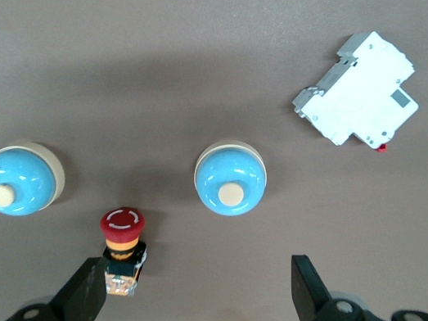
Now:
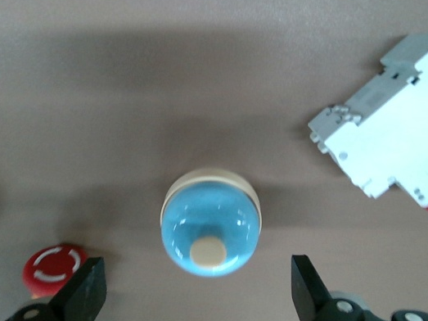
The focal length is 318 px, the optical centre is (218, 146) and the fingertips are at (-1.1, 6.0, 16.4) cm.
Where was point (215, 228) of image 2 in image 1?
[234, 178]
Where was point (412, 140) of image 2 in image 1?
[359, 103]
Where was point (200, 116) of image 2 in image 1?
[217, 104]
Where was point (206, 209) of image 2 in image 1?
[226, 166]
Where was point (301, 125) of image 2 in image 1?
[288, 103]
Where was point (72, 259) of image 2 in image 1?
[132, 216]
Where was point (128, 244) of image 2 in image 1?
[171, 203]
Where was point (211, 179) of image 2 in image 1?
[228, 146]
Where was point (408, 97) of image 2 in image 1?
[352, 75]
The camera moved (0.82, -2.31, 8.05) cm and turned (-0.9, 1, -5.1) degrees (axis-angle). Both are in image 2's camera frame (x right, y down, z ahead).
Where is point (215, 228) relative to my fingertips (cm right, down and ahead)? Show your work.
In image 1: (234, 178)
Lens distortion: small
Corrected for the turn = (234, 178) rotated by (0.9, -1, 5.1) degrees = (226, 174)
Shift in y = 174 - 228 = -54 px
Pixels from centre = 174 - 146 = 28 px
Depth = (focal length * move down - pixels from centre * move ahead) / shift = (318 * (-2.31) - 28 * 8.05) / (-54) = (-734.58 - 225.4) / (-54) = -959.98 / (-54) = 17.8 cm
Right of the camera = (x - centre x) * depth / focal length = (215 - 218) * 17.8 / 318 = -0.2 cm
Down from the camera = (y - centre y) * depth / focal length = (228 - 146) * 17.8 / 318 = 4.6 cm
Offset = (right, down, depth) - fingertips = (-0.2, 4.6, 17.8) - (-1.1, 6.0, 16.4) = (0.9, -1.4, 1.4) cm
Would the fingertips close on that exact spot? no
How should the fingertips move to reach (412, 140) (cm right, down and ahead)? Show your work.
In image 1: (359, 103)
Lens distortion: small
Corrected for the turn = (359, 103) rotated by (0.9, -1, 5.1) degrees = (356, 111)
Shift in x = 356 - 412 = -56 px
Pixels from centre = 356 - 218 = 138 px
Depth = (focal length * move right - pixels from centre * move ahead) / shift = (318 * 0.82 - 138 * 8.05) / (-56) = (260.76 - 1110.9) / (-56) = -850.14 / (-56) = 15.2 cm
Right of the camera = (x - centre x) * depth / focal length = (412 - 218) * 15.2 / 318 = 9.3 cm
Down from the camera = (y - centre y) * depth / focal length = (140 - 146) * 15.2 / 318 = -0.3 cm
Offset = (right, down, depth) - fingertips = (9.3, -0.3, 15.2) - (-1.1, 6.0, 16.4) = (10.4, -6.3, -1.2) cm
Would the fingertips close on that exact spot? no
